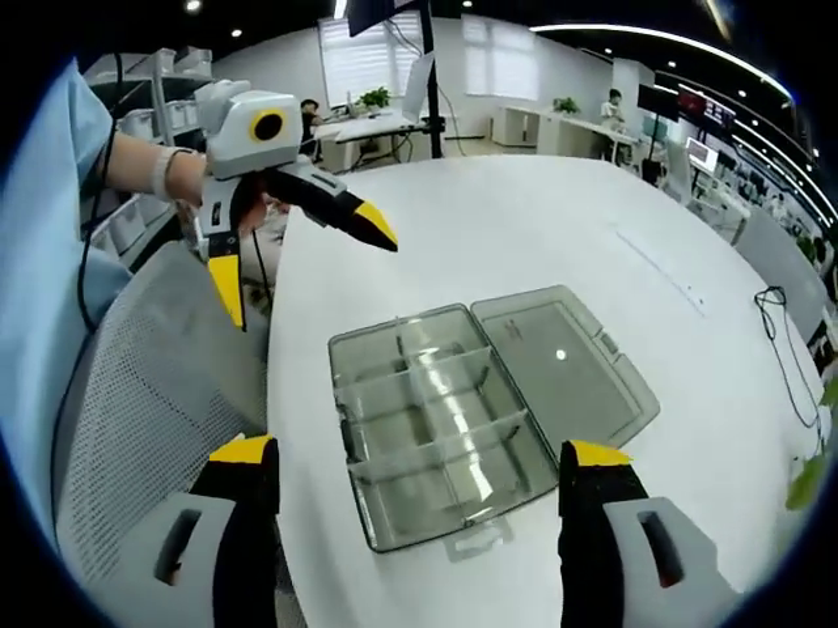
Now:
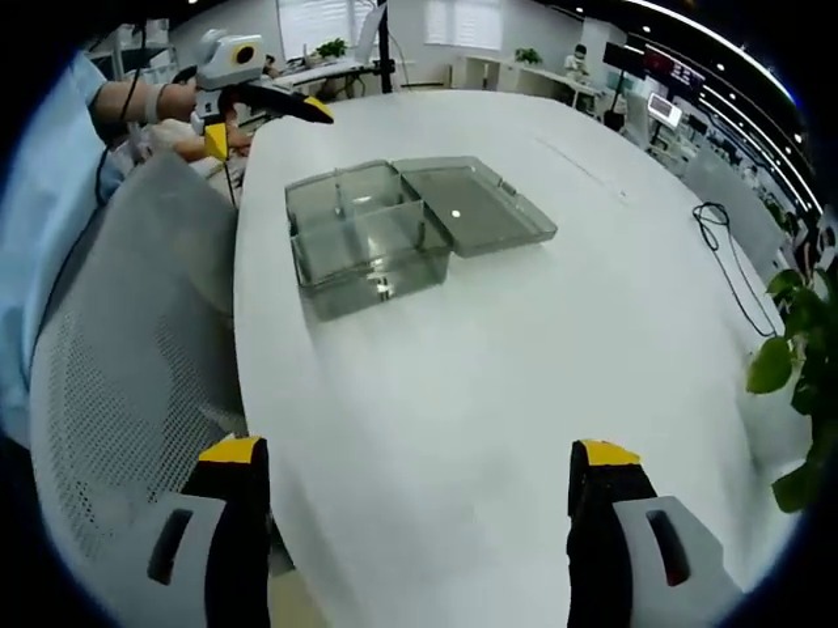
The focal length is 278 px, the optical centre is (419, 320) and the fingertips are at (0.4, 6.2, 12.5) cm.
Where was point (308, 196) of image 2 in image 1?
[359, 351]
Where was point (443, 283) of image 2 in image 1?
[532, 498]
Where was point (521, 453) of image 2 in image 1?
out of view
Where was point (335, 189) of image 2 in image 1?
[396, 341]
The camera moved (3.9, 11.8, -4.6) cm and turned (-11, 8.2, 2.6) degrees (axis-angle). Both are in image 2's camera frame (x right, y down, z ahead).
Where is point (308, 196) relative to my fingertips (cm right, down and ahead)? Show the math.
Match in image 1: (359, 351)
Lens distortion: too large to triangulate
Depth by eye: about 26.0 cm
Right of the camera: about -12.0 cm
Down from the camera: about -13.3 cm
Offset = (right, down, depth) - fingertips = (-12.0, -13.3, 26.0) - (0.4, 6.2, 12.5) = (-12.4, -19.5, 13.5) cm
Is that point where the fingertips would close? no
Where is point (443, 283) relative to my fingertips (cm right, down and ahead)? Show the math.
Match in image 1: (532, 498)
Lens distortion: too large to triangulate
Depth by eye: about 22.7 cm
Right of the camera = (x - centre x) * depth / focal length = (443 - 419) * 22.7 / 278 = 2.0 cm
Down from the camera = (y - centre y) * depth / focal length = (283 - 320) * 22.7 / 278 = -3.0 cm
Offset = (right, down, depth) - fingertips = (2.0, -3.0, 22.7) - (0.4, 6.2, 12.5) = (1.6, -9.2, 10.2) cm
Is that point where the fingertips would close? no
